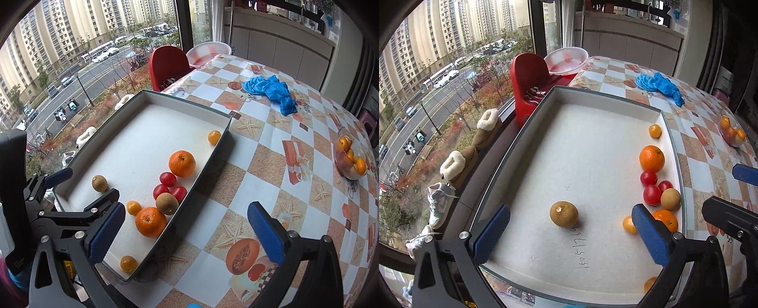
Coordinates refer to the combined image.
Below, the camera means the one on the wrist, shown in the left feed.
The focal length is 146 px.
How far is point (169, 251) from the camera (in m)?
0.163
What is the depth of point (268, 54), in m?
0.999
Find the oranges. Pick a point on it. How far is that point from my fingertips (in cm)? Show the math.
Where the fingertips would meet: at (187, 201), depth ≈ 12.9 cm
Oranges: at (181, 163), depth ≈ 19.3 cm
Ahead = object depth - fingertip depth = 19.3 - 12.9 = 6.4 cm
Right of the fingertips ≈ -0.7 cm
Down from the fingertips ≈ -3.4 cm
Straight-line distance = √(ahead² + right² + down²) = √(6.4² + (-0.7)² + (-3.4)²) = 7.3 cm
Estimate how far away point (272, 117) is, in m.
0.272
